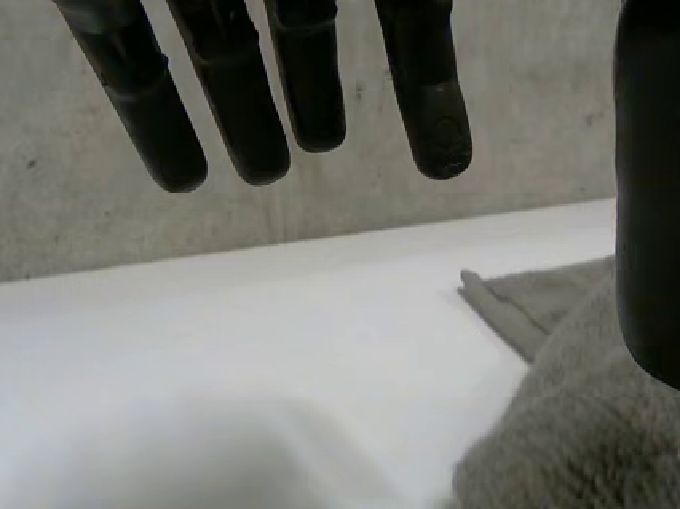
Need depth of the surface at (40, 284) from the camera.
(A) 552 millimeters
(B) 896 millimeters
A
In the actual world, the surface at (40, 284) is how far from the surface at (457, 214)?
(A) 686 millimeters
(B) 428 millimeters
B
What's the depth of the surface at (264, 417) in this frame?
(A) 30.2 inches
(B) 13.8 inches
B
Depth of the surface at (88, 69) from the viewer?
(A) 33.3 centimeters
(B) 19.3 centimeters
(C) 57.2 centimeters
C
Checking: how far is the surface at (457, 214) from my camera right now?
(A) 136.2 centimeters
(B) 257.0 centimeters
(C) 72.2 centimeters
C
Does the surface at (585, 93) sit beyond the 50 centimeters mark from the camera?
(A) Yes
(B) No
A
